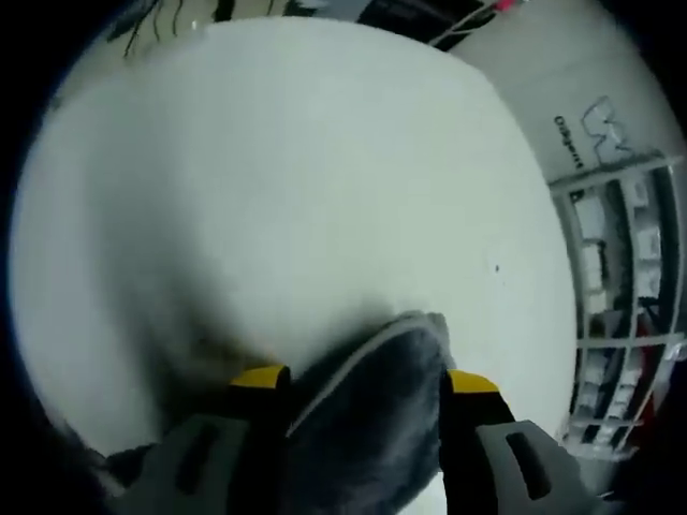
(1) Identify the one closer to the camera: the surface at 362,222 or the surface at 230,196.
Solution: surface at 230,196
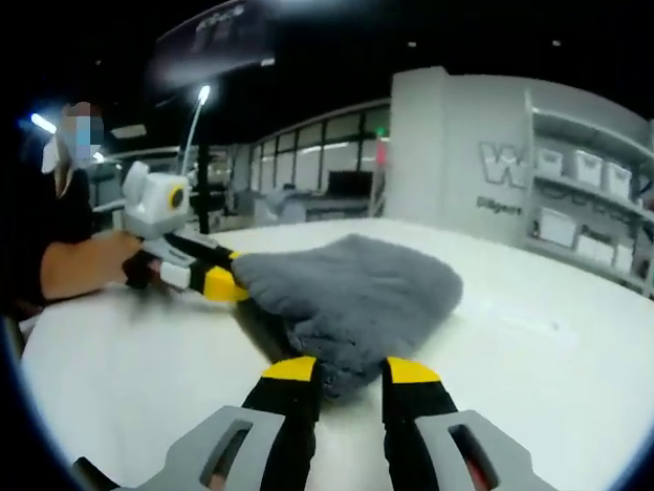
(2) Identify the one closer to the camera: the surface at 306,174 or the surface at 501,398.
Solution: surface at 501,398
